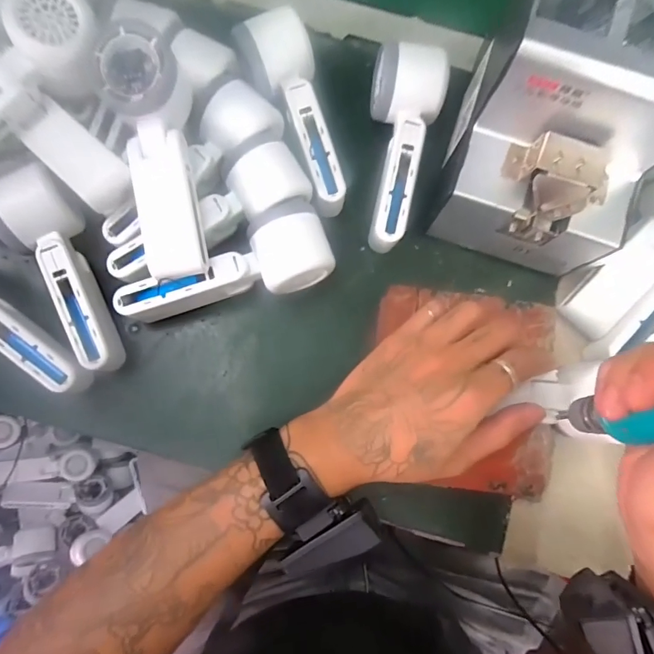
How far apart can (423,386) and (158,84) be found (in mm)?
264

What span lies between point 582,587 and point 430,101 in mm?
353

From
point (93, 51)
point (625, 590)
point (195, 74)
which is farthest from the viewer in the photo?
point (195, 74)

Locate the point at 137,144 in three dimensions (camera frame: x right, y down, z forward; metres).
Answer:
(-0.132, -0.127, 0.309)

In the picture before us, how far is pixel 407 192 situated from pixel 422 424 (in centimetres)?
18.7

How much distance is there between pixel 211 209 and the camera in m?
0.333

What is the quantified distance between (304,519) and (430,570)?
0.274m

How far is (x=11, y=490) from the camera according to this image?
26.12 inches

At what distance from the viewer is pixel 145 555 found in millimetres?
257

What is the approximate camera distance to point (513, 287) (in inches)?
15.05

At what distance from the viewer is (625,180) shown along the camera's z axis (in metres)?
0.311

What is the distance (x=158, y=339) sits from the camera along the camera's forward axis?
35.8 centimetres

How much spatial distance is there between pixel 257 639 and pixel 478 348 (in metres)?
0.306

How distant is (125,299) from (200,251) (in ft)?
0.241

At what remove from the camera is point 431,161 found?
39.1 cm

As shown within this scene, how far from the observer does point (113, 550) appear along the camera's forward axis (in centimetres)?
26.4

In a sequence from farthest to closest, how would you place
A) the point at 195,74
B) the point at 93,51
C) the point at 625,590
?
the point at 195,74
the point at 93,51
the point at 625,590

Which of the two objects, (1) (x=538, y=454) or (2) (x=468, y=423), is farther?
(1) (x=538, y=454)

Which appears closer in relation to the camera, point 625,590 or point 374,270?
point 625,590

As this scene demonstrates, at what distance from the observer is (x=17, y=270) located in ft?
1.184

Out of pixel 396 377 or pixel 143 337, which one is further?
pixel 143 337

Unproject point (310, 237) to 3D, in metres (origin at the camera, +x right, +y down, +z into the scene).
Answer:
(-0.013, -0.069, 0.343)

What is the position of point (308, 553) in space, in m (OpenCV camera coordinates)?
(-0.013, 0.150, 0.280)
